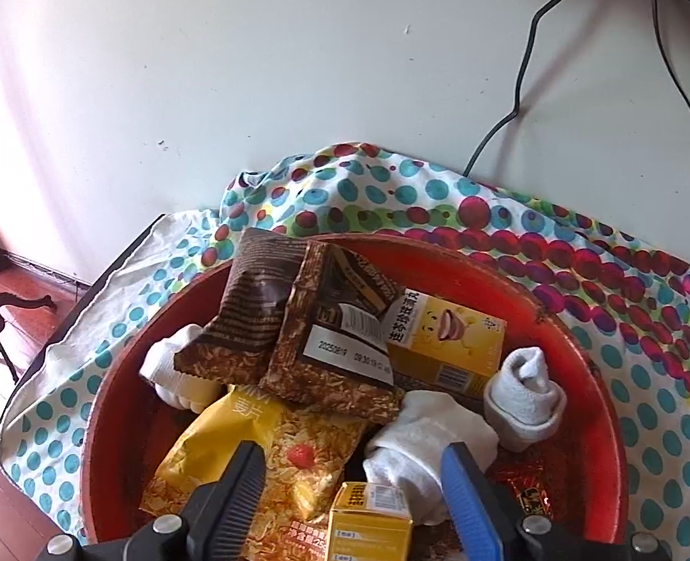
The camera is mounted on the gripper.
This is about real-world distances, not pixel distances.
> Let me check the distance from point (427,398) to point (298,337). Answer in a sentence.
It's about 8.3 centimeters.
> how far away is point (51,275) from point (200,39)
Tell me briefly.
~119.6 centimeters
> For my depth test, please say which of point (51,275) and point (298,337) is the farther object. Answer in a sentence.
It's point (51,275).
> Point (94,174) to point (529,202), how far? Answer in a sentence.
The distance is about 78.9 centimeters.
> Check whether the distance from the camera to point (427,398) exceeds 40 centimeters. True or false?
False
> Which would the camera see as farther away: point (94,174) or point (529,202)? Tell me briefly.
Point (94,174).
> depth of point (496,523)
Tell me briefly.
6.8 centimeters, roughly.
> Estimate how far from the lens point (200,39) is. Answer in a sentence.
It's roughly 41.3 centimeters from the lens.
